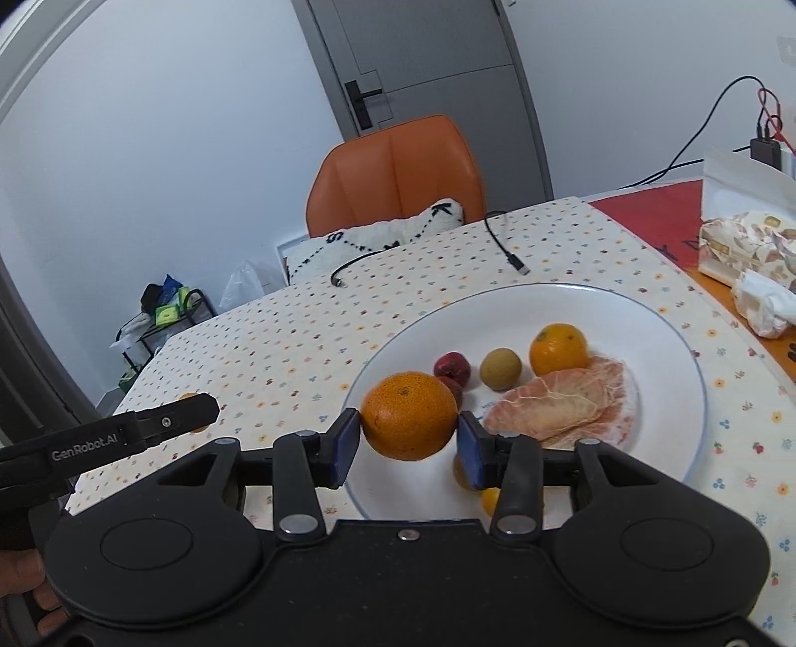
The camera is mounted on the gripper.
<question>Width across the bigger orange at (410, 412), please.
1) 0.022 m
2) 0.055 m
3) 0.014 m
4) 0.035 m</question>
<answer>4</answer>
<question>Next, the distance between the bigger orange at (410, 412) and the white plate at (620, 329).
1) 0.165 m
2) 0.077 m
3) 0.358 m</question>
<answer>1</answer>
